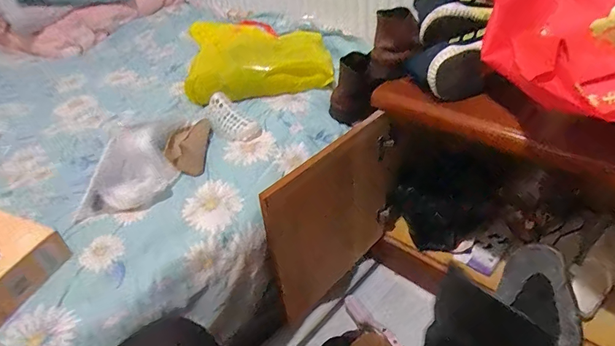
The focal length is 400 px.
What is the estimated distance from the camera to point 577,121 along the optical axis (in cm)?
82.9

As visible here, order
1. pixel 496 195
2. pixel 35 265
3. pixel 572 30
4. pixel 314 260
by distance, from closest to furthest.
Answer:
pixel 35 265 < pixel 572 30 < pixel 314 260 < pixel 496 195

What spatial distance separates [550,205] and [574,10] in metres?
0.454

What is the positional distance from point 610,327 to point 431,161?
46.4 cm

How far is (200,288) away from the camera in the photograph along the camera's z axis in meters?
0.633

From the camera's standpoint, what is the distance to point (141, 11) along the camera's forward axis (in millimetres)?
1429

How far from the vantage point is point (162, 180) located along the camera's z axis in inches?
27.66

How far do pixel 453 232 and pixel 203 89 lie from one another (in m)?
0.687

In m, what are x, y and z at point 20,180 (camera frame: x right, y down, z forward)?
(-0.549, 0.015, 0.755)

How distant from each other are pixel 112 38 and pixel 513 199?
4.838 feet

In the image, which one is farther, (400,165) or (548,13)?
(400,165)

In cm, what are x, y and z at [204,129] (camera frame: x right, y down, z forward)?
(-21.4, -9.1, 82.5)

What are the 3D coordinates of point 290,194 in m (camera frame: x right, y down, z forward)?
(-0.031, 0.038, 0.704)

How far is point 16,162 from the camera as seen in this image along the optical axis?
78.3cm

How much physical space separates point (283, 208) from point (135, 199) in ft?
0.834

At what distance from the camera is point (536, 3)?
0.667 m

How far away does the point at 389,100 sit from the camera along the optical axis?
78.6 cm

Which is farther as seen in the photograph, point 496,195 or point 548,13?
point 496,195

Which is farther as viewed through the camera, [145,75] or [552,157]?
[145,75]

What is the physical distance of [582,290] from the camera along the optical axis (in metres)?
0.785

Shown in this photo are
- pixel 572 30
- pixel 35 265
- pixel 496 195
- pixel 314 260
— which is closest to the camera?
pixel 35 265

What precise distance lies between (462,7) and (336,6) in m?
0.436

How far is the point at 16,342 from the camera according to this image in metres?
0.526
